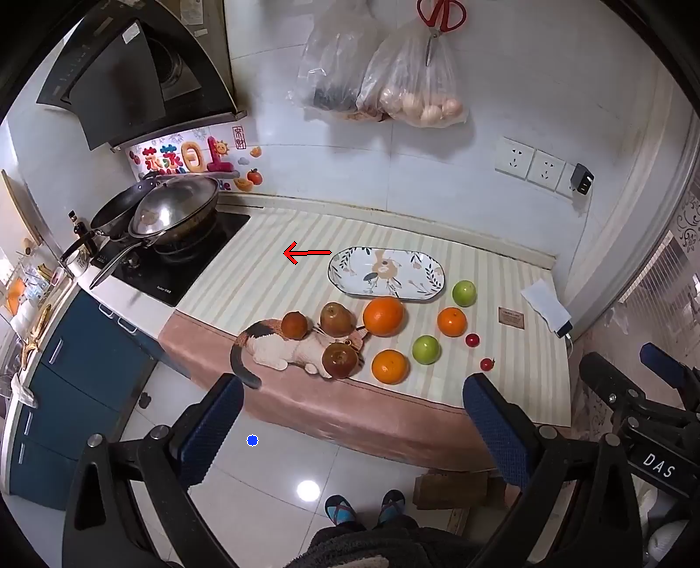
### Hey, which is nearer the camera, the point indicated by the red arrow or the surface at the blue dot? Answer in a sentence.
The point indicated by the red arrow is the nearer one.

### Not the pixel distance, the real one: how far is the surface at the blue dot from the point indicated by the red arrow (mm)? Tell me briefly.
Estimated: 926 millimeters.

